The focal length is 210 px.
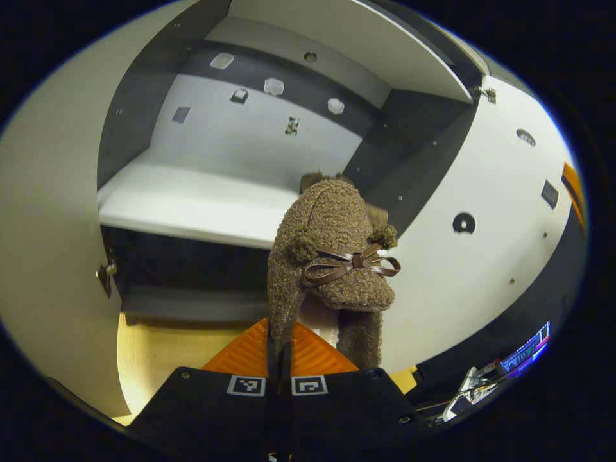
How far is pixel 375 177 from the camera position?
48.9 centimetres

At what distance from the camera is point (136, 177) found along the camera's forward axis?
225mm

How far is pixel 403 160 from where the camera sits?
42.0cm

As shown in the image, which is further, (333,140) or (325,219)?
(333,140)

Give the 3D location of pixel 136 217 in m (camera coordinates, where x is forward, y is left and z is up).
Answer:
(0.173, 0.191, 0.019)

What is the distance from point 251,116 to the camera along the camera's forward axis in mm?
366

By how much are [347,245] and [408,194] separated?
0.36 meters

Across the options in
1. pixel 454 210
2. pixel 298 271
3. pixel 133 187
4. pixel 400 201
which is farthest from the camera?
pixel 400 201

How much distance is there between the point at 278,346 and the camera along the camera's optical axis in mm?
95

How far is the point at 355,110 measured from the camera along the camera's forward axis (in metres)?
0.43

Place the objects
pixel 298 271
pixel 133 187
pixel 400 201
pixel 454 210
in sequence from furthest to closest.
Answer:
pixel 400 201
pixel 454 210
pixel 133 187
pixel 298 271

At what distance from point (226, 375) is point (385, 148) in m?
0.55

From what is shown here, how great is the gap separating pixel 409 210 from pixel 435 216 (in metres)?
0.07

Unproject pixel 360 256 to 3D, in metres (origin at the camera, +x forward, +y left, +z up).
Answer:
(0.128, -0.034, -0.018)

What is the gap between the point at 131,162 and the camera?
241 millimetres

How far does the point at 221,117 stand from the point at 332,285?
16.70 inches

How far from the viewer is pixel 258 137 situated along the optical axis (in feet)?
1.33

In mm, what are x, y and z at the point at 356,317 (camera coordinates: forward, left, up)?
(136, -37, -71)

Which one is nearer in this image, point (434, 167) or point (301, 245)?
point (301, 245)

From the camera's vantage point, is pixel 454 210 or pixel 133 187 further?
pixel 454 210

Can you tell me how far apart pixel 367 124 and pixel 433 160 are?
215 millimetres

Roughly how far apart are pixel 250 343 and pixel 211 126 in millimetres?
441

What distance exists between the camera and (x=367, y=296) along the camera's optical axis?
11.4 cm
